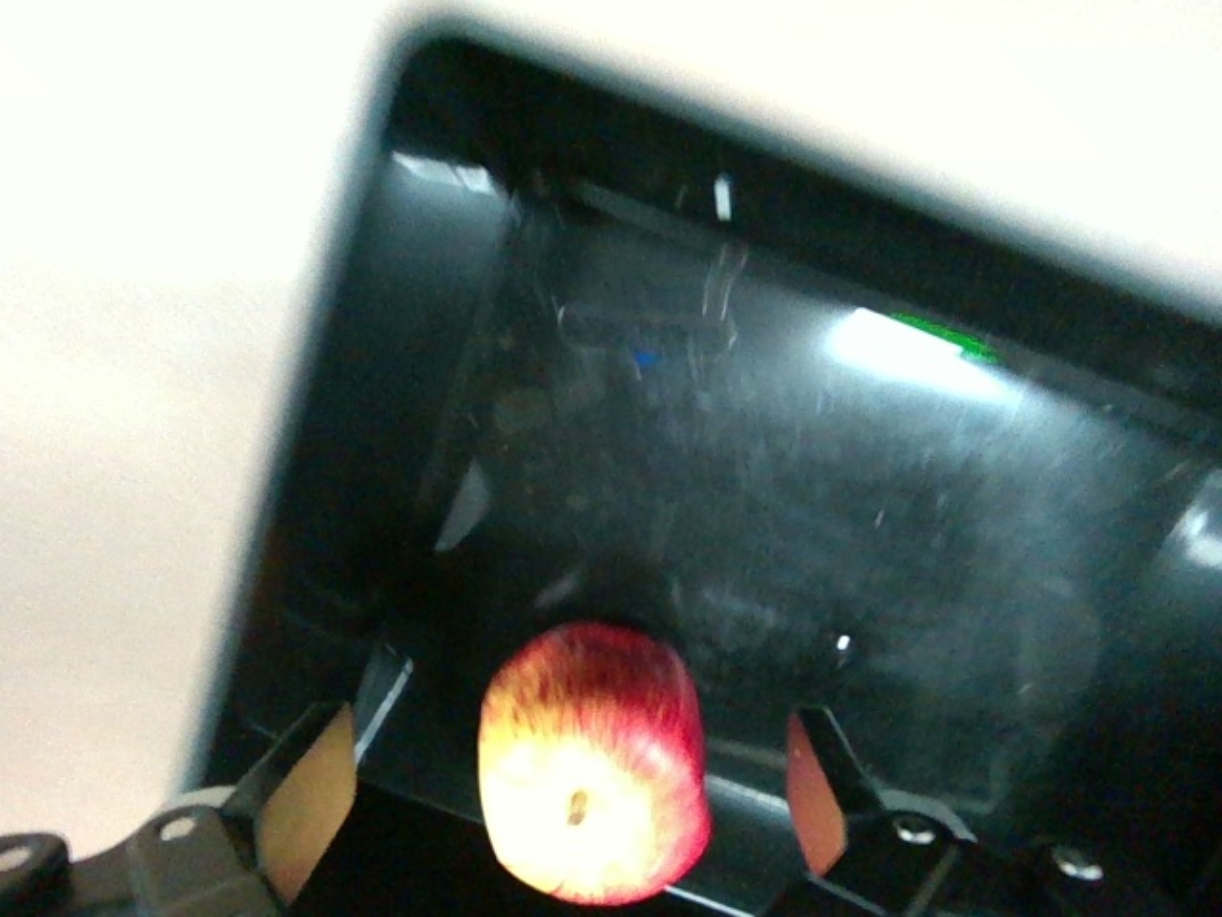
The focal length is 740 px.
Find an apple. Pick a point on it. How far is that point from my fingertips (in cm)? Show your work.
Where the fingertips would meet: pixel (570, 746), depth ≈ 16.4 cm
Apple: pixel (592, 734), depth ≈ 18.4 cm
Forward = object depth - fingertip depth = 18.4 - 16.4 = 2.0 cm
Right of the fingertips ≈ 0.4 cm
Down from the fingertips ≈ 0.4 cm
Straight-line distance = √(forward² + right² + down²) = √(2.0² + 0.4² + 0.4²) = 2.1 cm
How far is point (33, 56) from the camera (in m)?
0.23
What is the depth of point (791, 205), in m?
0.17
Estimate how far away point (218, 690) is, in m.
0.16
